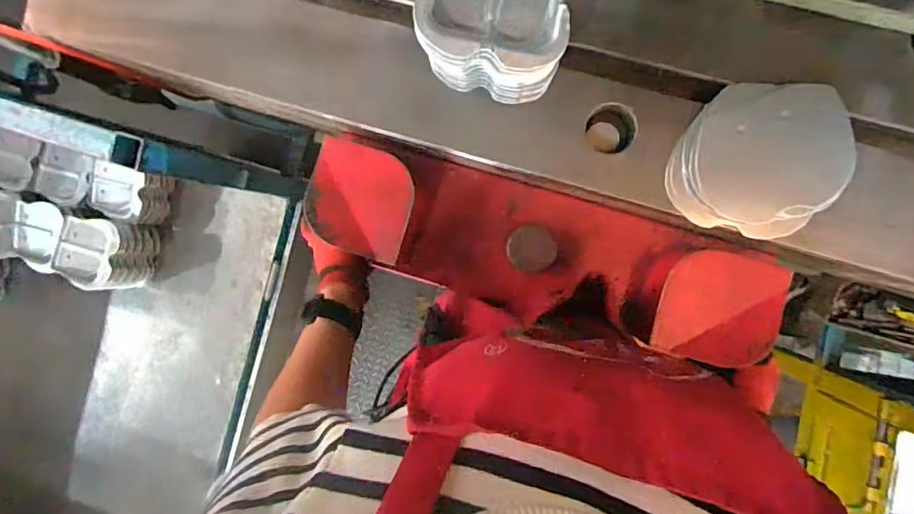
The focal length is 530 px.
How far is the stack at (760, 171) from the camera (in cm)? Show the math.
Edge pixels: (668, 161), (857, 161)
Real size ≈ 18.8 cm
Apparent size = 857 − 668 = 189 px
Distance = focal length × real size ÷ apparent size = 530 × 18.8 ÷ 189 = 52.7 cm
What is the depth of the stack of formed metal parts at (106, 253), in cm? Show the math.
Edge pixels: (54, 253), (160, 253)
Real size ≈ 19.8 cm
Apparent size = 160 − 54 = 106 px
Distance = focal length × real size ÷ apparent size = 530 × 19.8 ÷ 106 = 99.0 cm
